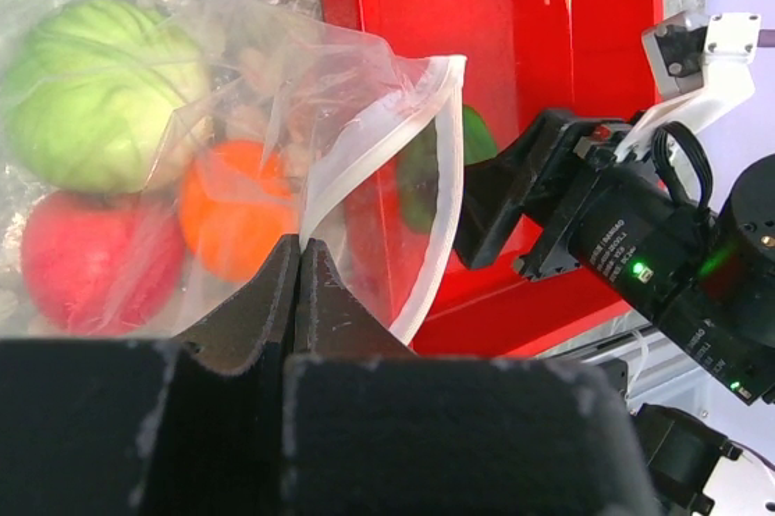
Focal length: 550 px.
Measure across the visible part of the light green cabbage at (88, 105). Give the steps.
True span: about 10.4 cm
Endpoints: (39, 176), (155, 11)
Span in the image = sqrt((155 - 39)^2 + (176 - 11)^2) = 202 px
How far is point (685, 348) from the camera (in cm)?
24.6
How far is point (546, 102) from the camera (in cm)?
48.7
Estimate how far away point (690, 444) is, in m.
0.422
